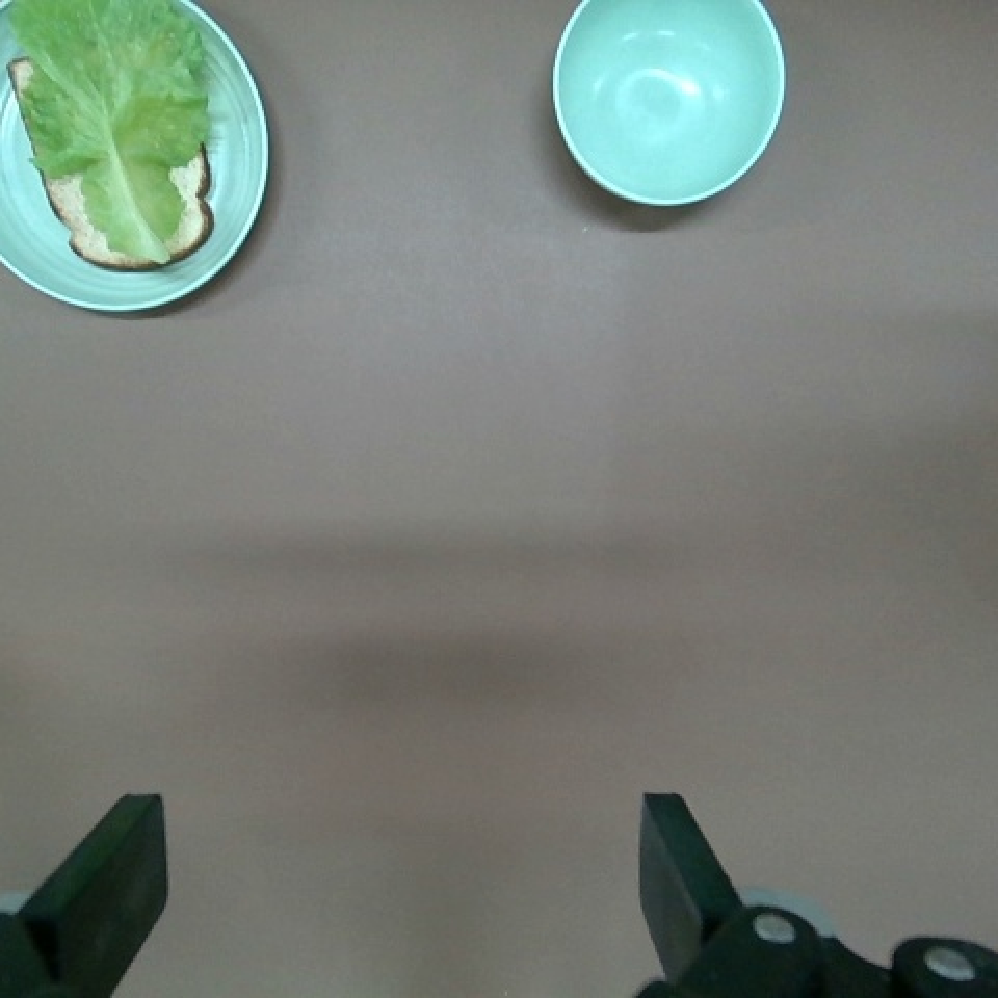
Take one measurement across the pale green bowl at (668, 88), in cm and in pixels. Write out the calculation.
Real span ≈ 13.1 cm
Edges: (556, 102), (782, 102)
Apparent span = 782 − 556 = 226 px
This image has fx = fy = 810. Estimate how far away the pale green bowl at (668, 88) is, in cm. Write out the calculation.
Distance from the camera = focal length × real span ÷ apparent span = 810 × 13.1 ÷ 226 = 47.0 cm
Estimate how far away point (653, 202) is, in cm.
47.8
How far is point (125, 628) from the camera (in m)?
0.57
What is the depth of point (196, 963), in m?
0.61
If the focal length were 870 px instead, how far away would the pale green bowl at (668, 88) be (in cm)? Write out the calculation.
Distance from the camera = focal length × real span ÷ apparent span = 870 × 13.1 ÷ 226 = 50.4 cm
